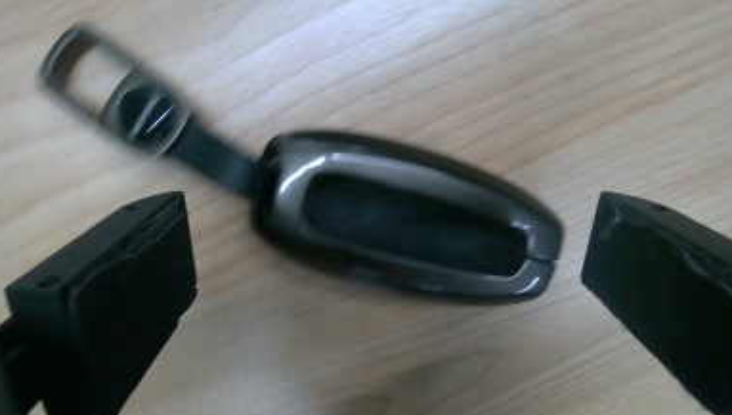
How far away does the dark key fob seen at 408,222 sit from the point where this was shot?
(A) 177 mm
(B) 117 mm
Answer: (B) 117 mm
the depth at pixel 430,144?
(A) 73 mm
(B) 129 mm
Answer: (B) 129 mm
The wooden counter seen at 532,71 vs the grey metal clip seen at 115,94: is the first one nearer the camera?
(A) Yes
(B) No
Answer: (B) No
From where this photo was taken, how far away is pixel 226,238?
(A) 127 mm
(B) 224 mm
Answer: (A) 127 mm
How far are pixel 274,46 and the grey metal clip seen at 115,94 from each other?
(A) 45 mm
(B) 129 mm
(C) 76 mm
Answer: (A) 45 mm
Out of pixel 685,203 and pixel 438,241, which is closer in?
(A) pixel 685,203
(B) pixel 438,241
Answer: (B) pixel 438,241
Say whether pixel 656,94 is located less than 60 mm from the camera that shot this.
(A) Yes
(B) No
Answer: (B) No
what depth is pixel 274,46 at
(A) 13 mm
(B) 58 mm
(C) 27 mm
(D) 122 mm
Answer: (D) 122 mm
